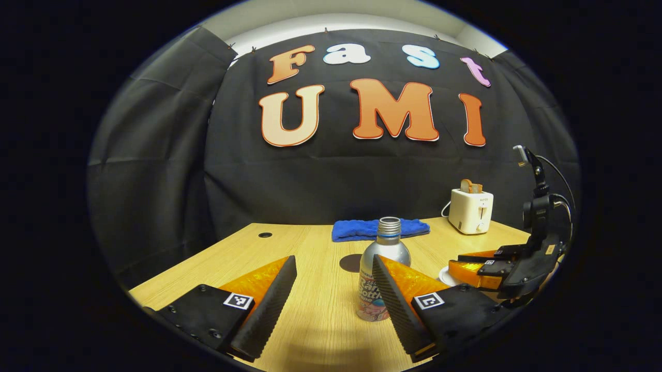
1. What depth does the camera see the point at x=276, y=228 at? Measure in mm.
635 mm
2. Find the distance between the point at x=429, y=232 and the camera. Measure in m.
0.505 m
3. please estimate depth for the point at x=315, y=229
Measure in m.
0.627 m
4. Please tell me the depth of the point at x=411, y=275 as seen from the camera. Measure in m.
0.099 m
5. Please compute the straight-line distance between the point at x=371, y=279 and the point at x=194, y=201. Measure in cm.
78.5 cm
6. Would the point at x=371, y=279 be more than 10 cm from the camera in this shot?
yes
